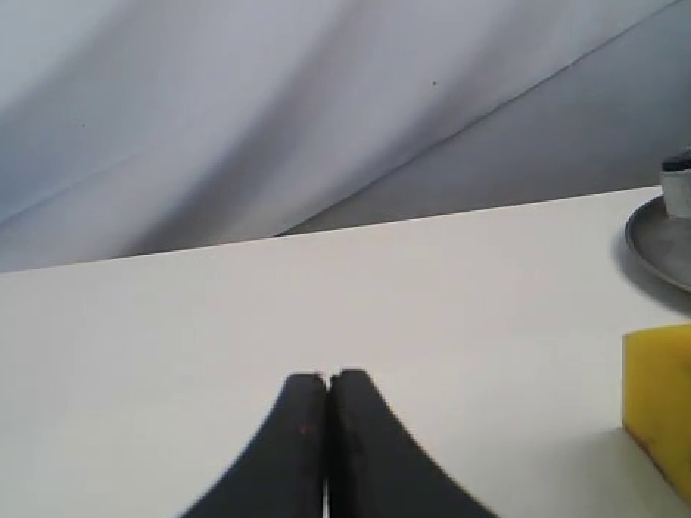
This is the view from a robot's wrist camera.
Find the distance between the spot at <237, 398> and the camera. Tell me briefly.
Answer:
Roughly 0.40 m from the viewpoint.
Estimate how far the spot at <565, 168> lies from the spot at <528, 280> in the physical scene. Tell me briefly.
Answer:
The distance is about 0.36 m.
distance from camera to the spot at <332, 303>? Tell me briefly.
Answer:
Estimated at 0.48 m.
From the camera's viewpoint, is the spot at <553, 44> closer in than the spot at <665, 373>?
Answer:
No.
